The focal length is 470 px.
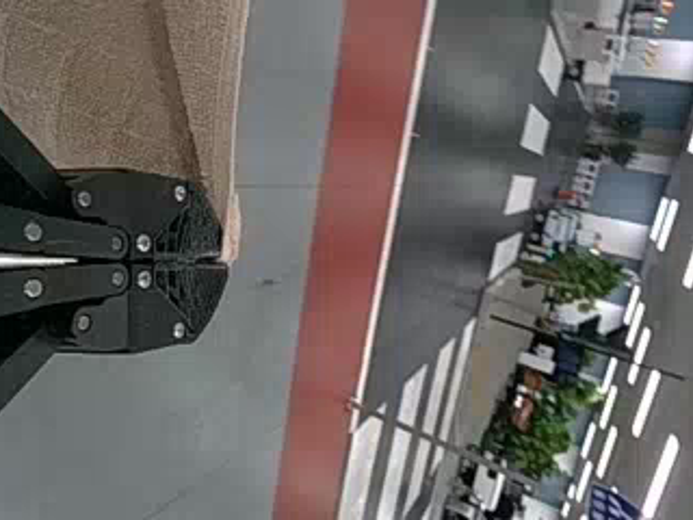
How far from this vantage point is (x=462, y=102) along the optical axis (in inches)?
143.82

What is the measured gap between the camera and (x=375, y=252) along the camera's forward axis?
2.959 metres

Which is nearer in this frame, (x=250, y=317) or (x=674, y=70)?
(x=250, y=317)

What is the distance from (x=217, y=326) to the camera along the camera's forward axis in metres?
1.844

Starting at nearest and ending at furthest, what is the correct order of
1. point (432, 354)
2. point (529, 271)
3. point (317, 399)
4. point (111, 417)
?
point (111, 417) < point (317, 399) < point (432, 354) < point (529, 271)

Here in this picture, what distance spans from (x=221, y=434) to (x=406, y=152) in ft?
6.299

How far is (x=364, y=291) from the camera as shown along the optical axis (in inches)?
116.38

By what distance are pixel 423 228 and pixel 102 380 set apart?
8.481 feet

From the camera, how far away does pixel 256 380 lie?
2171 mm

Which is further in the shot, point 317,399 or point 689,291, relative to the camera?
point 689,291

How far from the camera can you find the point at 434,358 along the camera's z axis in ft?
16.408

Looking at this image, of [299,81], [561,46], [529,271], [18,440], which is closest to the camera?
[18,440]

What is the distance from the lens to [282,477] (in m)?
2.658

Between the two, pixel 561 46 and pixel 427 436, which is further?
pixel 561 46

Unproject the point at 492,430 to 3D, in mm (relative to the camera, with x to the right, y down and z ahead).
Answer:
(3300, 3833, 10350)

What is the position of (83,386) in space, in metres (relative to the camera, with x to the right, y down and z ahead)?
(-0.763, 0.369, 1.427)

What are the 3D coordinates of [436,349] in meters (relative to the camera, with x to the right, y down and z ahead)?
(0.963, 0.957, 4.954)

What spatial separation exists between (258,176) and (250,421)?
44.90 inches

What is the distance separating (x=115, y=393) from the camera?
1.532 metres

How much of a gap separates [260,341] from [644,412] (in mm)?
7690

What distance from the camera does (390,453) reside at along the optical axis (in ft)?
14.596

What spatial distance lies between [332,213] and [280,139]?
1.913ft

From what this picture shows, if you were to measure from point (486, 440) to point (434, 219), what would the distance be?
8.023 m
